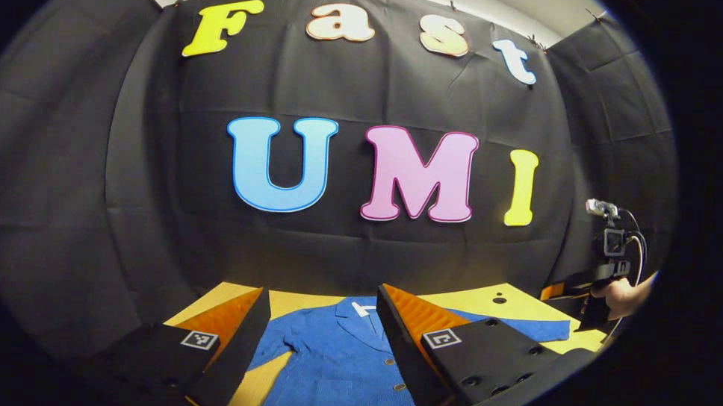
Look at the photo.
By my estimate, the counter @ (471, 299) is 648mm from the camera.
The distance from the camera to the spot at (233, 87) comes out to 533mm.
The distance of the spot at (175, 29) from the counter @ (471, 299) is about 1458mm.
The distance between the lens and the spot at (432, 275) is 700mm.
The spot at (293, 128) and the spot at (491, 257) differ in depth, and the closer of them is the spot at (293, 128).
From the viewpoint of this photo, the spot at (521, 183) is 592mm away.
